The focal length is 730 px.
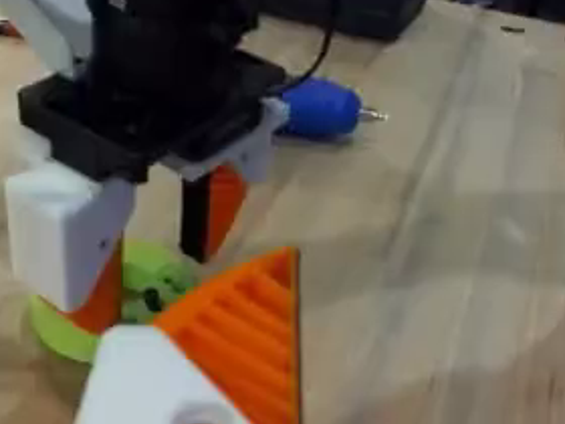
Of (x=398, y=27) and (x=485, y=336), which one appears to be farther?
(x=398, y=27)

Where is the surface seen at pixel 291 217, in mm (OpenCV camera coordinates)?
(7, 4, 504)

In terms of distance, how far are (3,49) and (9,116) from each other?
0.457 ft

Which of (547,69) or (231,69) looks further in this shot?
(547,69)

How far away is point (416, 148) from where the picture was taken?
604 mm

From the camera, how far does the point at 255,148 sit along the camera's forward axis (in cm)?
35.2

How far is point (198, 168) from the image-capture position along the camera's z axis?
30.7cm

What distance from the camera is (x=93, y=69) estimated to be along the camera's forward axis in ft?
0.943

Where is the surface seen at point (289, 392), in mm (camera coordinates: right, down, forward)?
(2, 36, 146)

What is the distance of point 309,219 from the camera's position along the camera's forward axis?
50.4 centimetres

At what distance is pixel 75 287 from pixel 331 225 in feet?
0.755

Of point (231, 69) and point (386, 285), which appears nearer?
point (231, 69)

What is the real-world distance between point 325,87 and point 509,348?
0.259m

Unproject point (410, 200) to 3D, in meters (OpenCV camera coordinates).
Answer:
(0.094, -0.008, 0.536)

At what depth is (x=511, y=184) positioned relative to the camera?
22.45 inches

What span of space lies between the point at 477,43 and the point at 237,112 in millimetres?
584

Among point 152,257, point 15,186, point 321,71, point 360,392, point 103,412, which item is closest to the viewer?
point 103,412

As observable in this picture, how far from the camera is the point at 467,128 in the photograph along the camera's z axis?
646 mm

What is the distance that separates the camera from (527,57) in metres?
0.806

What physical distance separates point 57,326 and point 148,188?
0.546 feet

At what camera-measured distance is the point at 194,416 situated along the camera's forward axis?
0.135 meters

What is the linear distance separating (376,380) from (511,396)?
7.2 cm

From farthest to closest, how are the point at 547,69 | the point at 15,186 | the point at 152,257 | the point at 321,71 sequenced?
the point at 547,69, the point at 321,71, the point at 152,257, the point at 15,186
